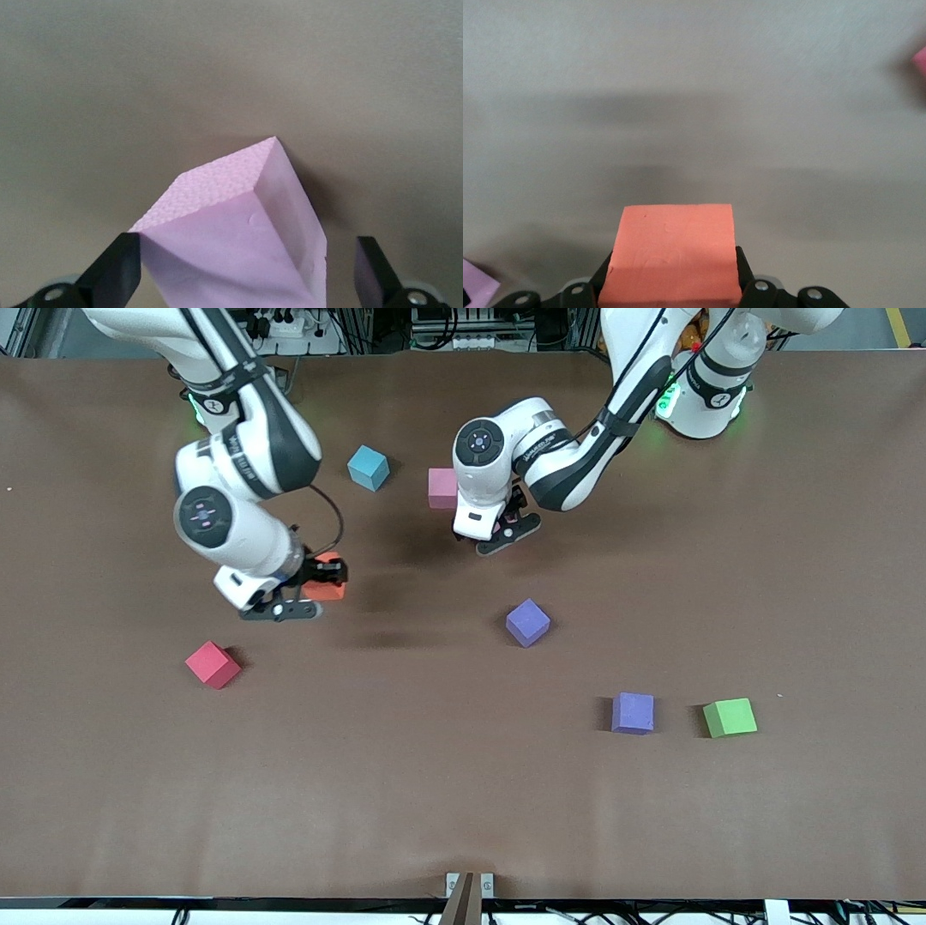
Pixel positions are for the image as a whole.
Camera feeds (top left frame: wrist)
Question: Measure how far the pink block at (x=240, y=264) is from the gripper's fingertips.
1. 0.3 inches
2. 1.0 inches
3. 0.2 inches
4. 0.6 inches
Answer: 2

